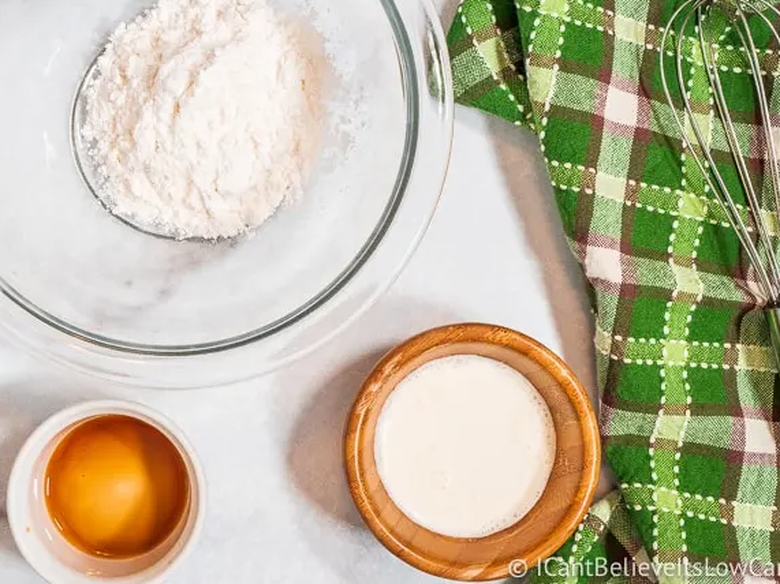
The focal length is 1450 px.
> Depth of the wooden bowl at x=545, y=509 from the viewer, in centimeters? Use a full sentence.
Along the camera's viewing axis, the wooden bowl at x=545, y=509 is 59.2 cm out.
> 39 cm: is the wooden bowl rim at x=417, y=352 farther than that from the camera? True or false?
True
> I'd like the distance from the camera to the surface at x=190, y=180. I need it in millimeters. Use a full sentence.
Measured from the camera, the surface at x=190, y=180 is 565 mm away.
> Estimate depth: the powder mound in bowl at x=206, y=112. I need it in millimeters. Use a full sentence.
The z-distance from the camera to the powder mound in bowl at x=206, y=112 is 552 mm.
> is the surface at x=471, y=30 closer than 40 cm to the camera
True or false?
False
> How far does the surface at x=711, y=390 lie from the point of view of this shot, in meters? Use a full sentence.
The distance from the camera to the surface at x=711, y=390 is 0.606 m.
